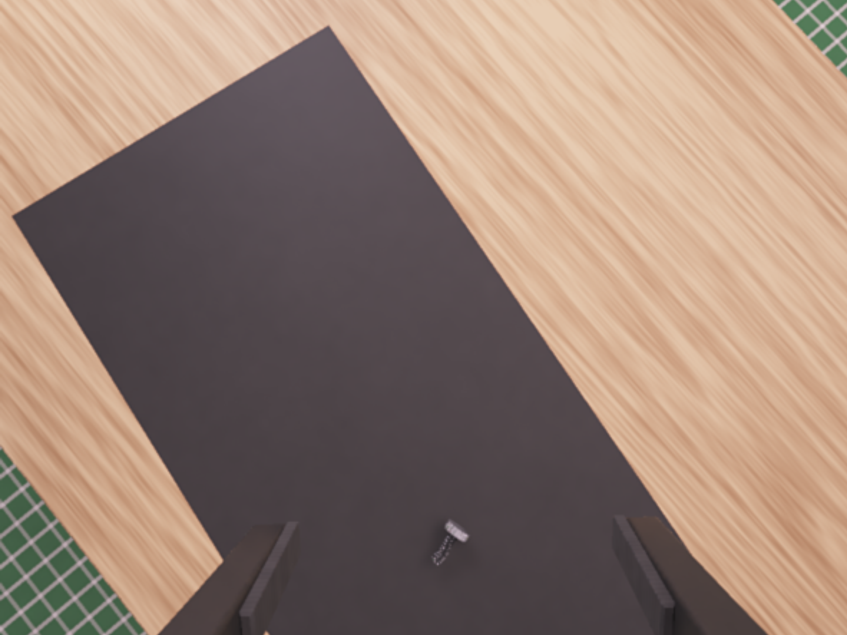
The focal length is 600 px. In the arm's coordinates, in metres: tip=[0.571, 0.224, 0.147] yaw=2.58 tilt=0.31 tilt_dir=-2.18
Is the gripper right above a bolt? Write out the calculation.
Bolt: at (450, 541)
Spot straight below the gripper: (449, 451)
Gap right in the image ≈ -0.001 m
Gap up in the image ≈ -0.047 m
Image right, in the arm's axes = (cos(yaw), sin(yaw)) = (cos(2.58), sin(2.58)) = (-0.846, 0.533)
Image up, in the arm's axes = (-sin(yaw), cos(yaw)) = (-0.533, -0.846)
Move = gap right · image right + gap up · image up = -0.001 · (-0.846, 0.533) + (-0.047) · (-0.533, -0.846) = (0.026, 0.039) m
Goal = tip + move = (0.571, 0.224) + (0.026, 0.039) = (0.597, 0.263) m
Length of the move = √(0.026² + 0.039²) = 0.047 m
Lined up (within 0.02 m)? 0.047 ≥ 0.02, so no
